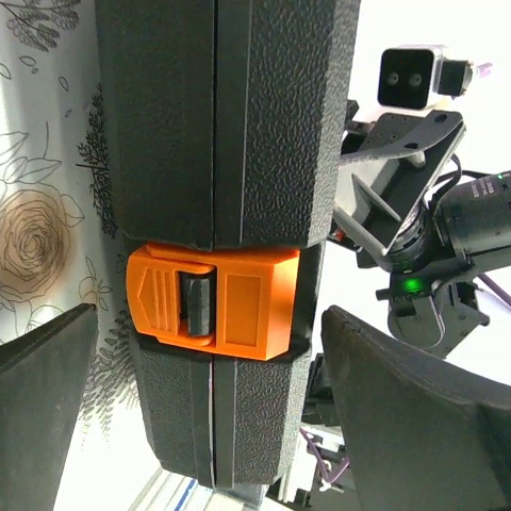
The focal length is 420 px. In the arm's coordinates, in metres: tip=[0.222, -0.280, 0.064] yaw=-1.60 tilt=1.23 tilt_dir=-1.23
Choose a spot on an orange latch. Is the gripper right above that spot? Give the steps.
Orange latch: pixel (256, 279)
Spot straight below the gripper: (78, 282)
Gap right in the picture ~ -0.014 m, ignoring height (the point only appears right of the landing spot because of the viewpoint)
Gap up in the picture ~ 0.027 m
Picture right, in the arm's axes = (cos(yaw), sin(yaw)) = (cos(-1.60), sin(-1.60)) = (-0.029, -1.000)
Picture up, in the arm's axes = (-sin(yaw), cos(yaw)) = (1.000, -0.029)
Move = gap right * picture right + gap up * picture up = -0.014 * (-0.029, -1.000) + 0.027 * (1.000, -0.029) = (0.027, 0.013) m
Goal = tip + move = (0.222, -0.280) + (0.027, 0.013) = (0.249, -0.267) m
Length of the move = sqrt(0.027**2 + 0.013**2) = 0.030 m
Lined up (within 0.02 m)? 0.030 >= 0.02, so no
